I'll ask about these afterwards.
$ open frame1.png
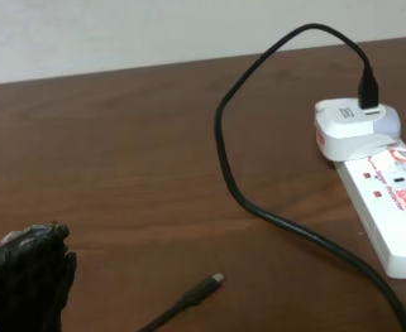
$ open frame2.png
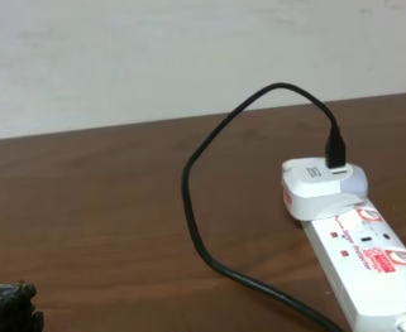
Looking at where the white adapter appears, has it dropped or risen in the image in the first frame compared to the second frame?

risen

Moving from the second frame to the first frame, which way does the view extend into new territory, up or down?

down

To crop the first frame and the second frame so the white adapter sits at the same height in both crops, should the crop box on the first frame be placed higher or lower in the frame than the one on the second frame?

higher

